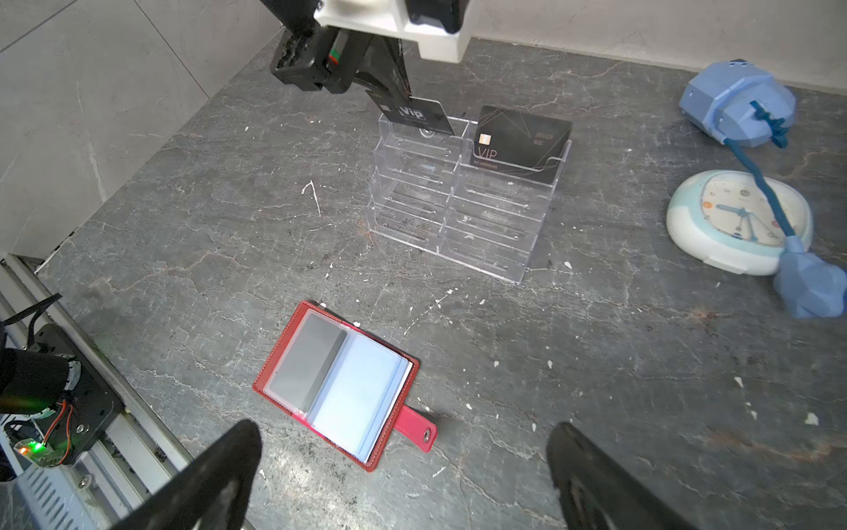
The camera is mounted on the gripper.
1. I need the distance from the fingertips to the black Vip card located at (419, 115).
11.3 inches
2. left or right of the jaws: the seated VIP card located at (522, 133)
Right
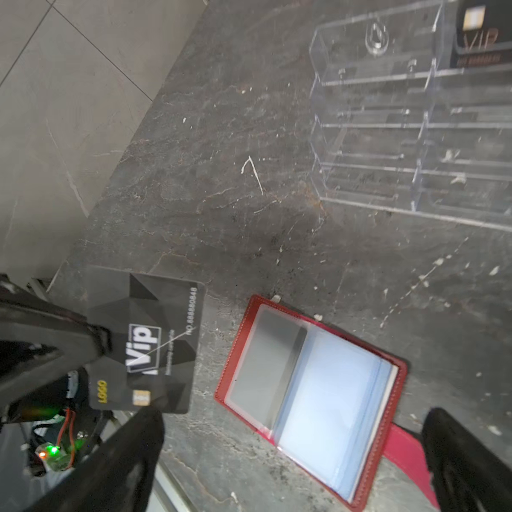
3. I need the distance from the fingertips to the pale blue sleeve located at (333, 399).
5.9 inches
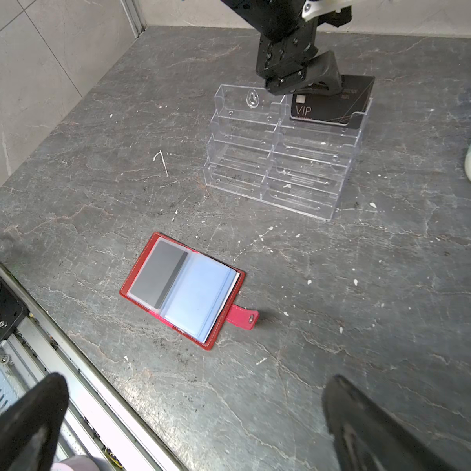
4. I need the distance from the fingertips to the vip card located at (325, 107).
13.5 inches
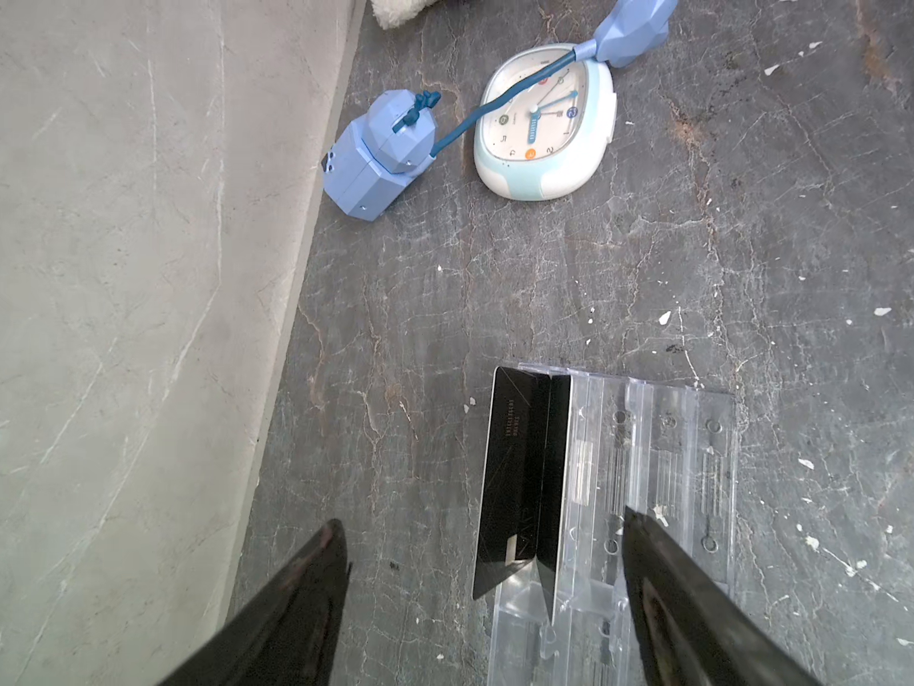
5. I need the distance from the fingertips to the blue faceted toy.
10.7 inches
